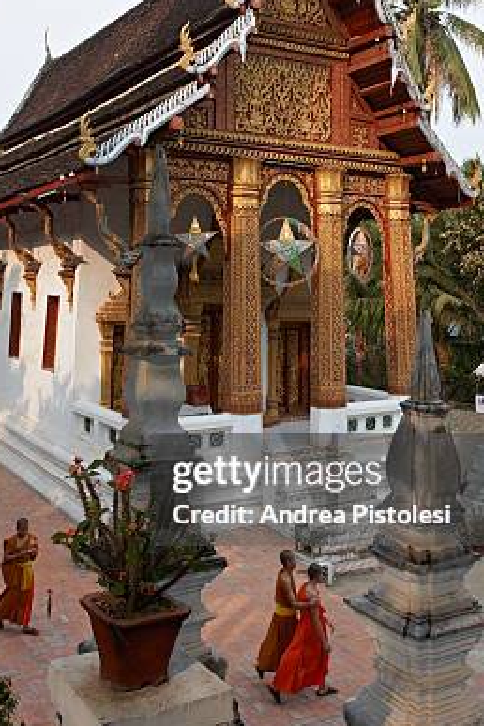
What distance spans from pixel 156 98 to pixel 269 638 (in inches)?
272

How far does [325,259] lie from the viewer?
11354 mm

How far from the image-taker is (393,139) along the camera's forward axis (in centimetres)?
1194

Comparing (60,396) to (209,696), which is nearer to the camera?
(209,696)

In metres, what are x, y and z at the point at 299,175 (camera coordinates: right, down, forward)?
(0.82, -2.69, 11.36)

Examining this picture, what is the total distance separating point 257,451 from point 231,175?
3713 millimetres

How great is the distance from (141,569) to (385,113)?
10224 mm

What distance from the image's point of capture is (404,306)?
12310mm

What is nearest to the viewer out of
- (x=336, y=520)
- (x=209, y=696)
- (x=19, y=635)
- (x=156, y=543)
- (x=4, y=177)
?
(x=209, y=696)

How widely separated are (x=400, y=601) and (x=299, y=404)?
10.1m

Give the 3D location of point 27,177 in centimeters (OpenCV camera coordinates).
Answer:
(-333, -288, 1229)

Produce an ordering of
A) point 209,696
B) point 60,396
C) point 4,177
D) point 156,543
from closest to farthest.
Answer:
point 209,696
point 156,543
point 60,396
point 4,177

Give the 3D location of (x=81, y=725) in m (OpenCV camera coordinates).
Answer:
(-0.52, 1.18, 2.73)

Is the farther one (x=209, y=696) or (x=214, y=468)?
(x=214, y=468)

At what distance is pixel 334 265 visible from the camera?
11.4 metres

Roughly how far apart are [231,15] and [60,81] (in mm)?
9423

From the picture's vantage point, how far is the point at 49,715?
19.8ft

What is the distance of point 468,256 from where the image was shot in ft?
66.9

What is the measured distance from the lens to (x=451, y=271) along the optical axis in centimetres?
2213

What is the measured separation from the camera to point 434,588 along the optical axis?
13.8 feet

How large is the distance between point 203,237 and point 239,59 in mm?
2555

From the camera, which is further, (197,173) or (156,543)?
(197,173)

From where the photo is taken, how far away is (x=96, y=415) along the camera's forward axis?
10903 mm
